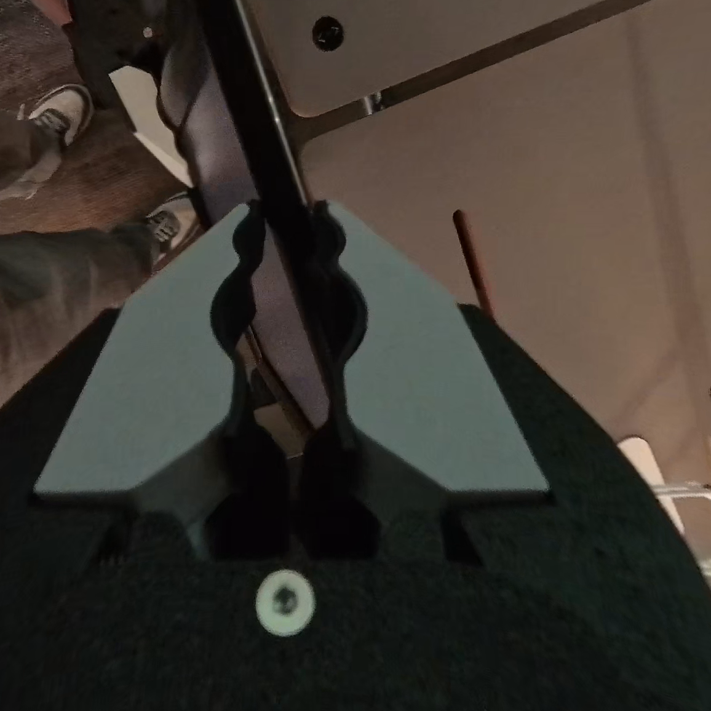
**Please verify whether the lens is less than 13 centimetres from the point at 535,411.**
yes

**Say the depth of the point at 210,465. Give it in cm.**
Maybe 7.1 centimetres.

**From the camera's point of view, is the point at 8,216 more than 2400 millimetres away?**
no

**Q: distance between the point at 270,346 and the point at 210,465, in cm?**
Straight line: 17.7 centimetres.

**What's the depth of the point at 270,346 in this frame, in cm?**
Roughly 24.5 centimetres from the viewpoint.

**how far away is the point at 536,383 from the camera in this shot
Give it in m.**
About 0.085 metres from the camera.

